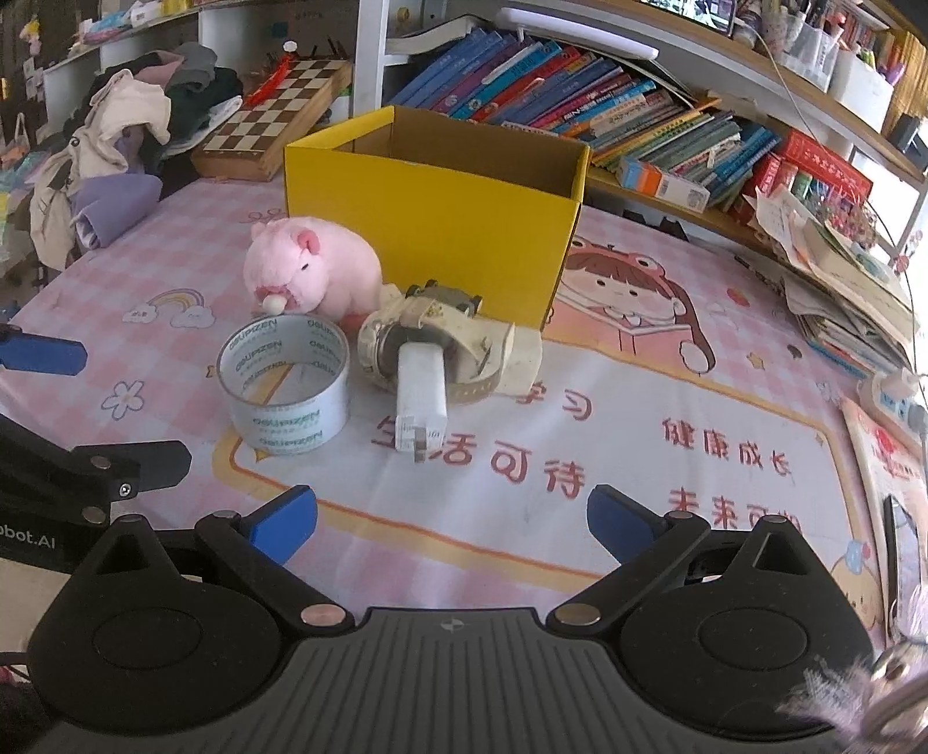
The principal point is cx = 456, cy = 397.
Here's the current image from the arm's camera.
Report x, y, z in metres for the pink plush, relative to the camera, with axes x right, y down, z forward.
(-0.085, -0.071, 0.240)
